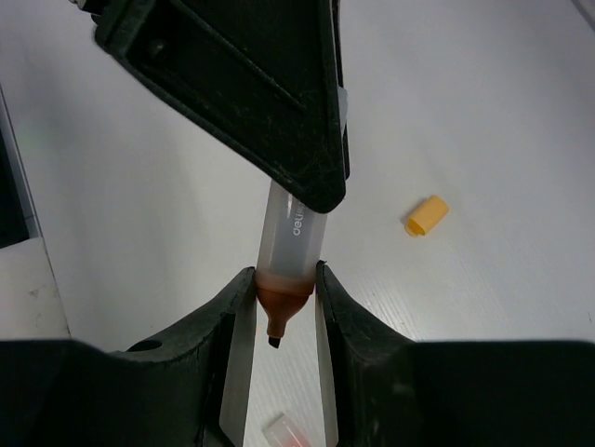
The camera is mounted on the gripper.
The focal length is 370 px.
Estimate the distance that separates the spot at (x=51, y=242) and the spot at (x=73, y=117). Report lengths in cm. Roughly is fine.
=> 13 centimeters.
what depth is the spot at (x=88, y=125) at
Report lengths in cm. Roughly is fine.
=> 36 centimeters.
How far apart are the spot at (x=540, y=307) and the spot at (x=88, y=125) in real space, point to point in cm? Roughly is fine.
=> 48 centimeters.
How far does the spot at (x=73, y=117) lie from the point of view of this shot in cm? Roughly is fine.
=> 36 centimeters.
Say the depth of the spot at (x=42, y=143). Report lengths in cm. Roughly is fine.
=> 35 centimeters.
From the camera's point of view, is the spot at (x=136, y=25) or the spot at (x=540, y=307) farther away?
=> The spot at (x=540, y=307).
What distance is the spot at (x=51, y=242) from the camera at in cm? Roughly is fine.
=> 32 centimeters.
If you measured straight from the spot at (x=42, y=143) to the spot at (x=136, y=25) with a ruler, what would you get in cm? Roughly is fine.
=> 33 centimeters.
